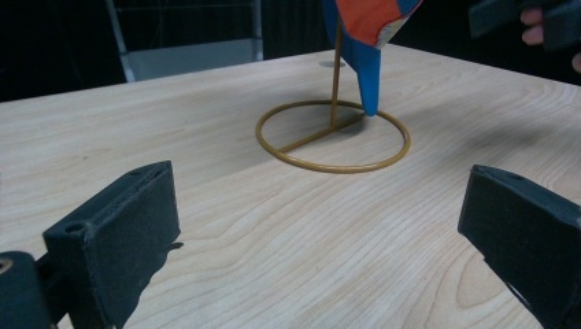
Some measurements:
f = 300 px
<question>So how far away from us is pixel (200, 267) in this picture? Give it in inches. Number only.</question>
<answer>6.7</answer>
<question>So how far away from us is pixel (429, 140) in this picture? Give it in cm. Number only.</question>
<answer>30.6</answer>
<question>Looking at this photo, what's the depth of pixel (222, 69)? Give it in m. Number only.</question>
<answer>0.510</answer>
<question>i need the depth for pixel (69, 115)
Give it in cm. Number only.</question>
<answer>34.3</answer>
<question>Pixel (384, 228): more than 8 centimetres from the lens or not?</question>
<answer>yes</answer>
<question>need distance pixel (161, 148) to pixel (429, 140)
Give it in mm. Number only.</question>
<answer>268</answer>
